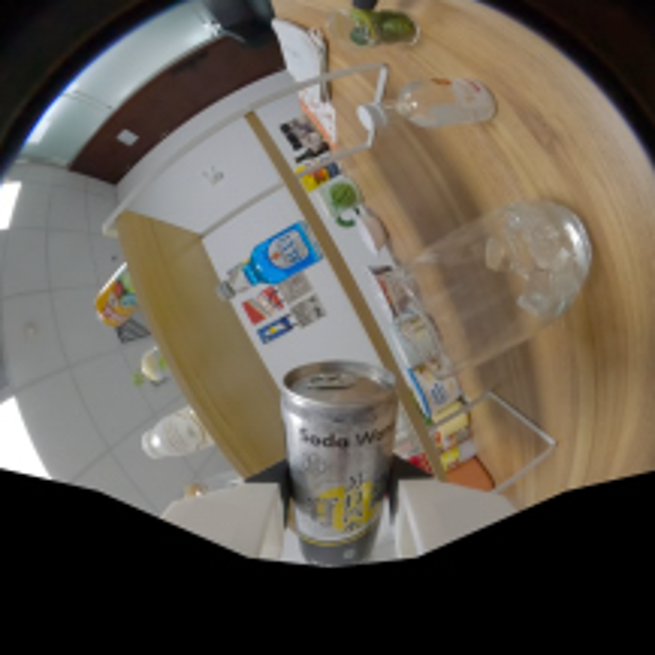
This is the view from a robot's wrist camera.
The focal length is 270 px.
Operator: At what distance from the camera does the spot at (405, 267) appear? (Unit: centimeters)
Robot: Estimated at 11.5 cm.
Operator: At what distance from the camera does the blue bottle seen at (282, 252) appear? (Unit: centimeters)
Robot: Estimated at 20.2 cm.
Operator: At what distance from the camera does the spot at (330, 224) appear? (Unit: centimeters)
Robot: Estimated at 195.1 cm.
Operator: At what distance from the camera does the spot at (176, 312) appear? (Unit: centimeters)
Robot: Estimated at 24.2 cm.
